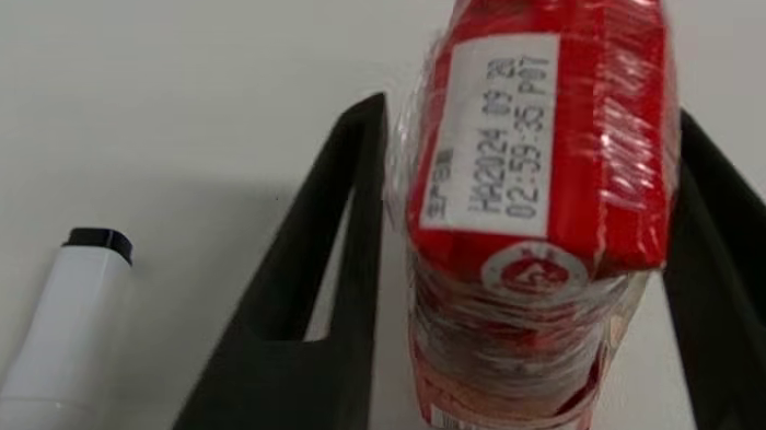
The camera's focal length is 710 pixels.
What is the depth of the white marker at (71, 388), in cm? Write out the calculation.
Physical size: about 1.9 cm
Edge pixels: (10, 366), (107, 401)
Size in pixels = sqrt((107 - 10)^2 + (401 - 366)^2) = 103 px
Depth = focal length * physical size / size in pixels = 710 * 1.9 / 103 = 13.1 cm
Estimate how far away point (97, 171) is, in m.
0.172
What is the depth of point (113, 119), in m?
0.181
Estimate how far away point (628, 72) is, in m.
0.092
